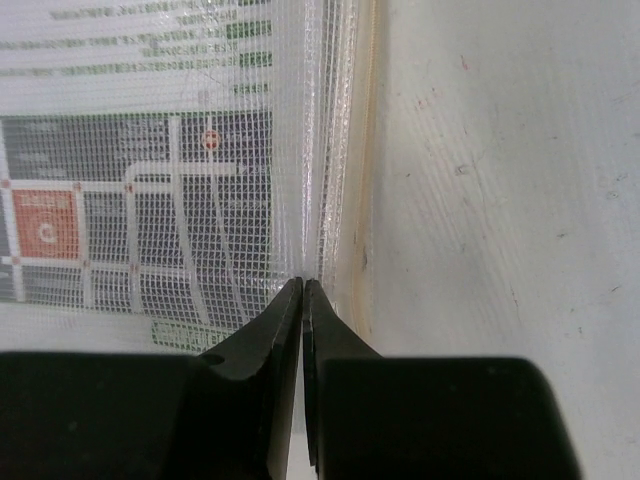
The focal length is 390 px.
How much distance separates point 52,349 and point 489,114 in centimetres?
23.5

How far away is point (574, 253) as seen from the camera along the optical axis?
6.01 inches

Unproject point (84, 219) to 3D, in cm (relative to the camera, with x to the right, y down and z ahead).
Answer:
(-11.1, -1.2, 18.2)

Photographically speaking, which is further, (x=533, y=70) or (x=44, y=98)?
(x=44, y=98)

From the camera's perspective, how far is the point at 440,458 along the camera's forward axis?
0.094ft

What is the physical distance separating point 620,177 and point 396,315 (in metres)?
0.100

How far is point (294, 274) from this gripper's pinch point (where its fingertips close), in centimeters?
2.1

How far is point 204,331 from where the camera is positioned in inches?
7.20

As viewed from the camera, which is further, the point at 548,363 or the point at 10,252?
the point at 10,252

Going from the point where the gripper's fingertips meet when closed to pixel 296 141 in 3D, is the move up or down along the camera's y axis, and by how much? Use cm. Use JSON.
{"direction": "up", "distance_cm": 5.9}

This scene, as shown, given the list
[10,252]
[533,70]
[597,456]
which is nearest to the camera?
[533,70]

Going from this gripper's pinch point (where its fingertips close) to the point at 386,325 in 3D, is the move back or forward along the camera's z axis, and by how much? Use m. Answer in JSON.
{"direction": "forward", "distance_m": 0.020}

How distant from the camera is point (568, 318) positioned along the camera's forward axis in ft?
0.517

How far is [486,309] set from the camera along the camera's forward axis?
6.36 inches

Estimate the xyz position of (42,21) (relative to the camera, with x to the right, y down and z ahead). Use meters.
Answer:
(-0.121, -0.097, 0.168)

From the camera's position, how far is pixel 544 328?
0.524 ft

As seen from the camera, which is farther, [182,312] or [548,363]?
[182,312]

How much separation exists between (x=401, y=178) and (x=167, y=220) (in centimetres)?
10.4

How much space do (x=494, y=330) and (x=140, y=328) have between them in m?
0.162

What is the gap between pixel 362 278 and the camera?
0.167 metres

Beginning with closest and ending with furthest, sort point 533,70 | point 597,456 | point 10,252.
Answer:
1. point 533,70
2. point 597,456
3. point 10,252

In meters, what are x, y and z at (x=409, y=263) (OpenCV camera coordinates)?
(0.037, 0.007, 0.163)

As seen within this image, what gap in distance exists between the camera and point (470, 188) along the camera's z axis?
6.06 inches

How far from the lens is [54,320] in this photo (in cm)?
19.8

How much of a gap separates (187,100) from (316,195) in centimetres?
6.7

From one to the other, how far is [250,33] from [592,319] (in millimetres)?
179

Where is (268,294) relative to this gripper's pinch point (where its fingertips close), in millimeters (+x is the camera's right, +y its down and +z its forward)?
(-17, 5, 25)
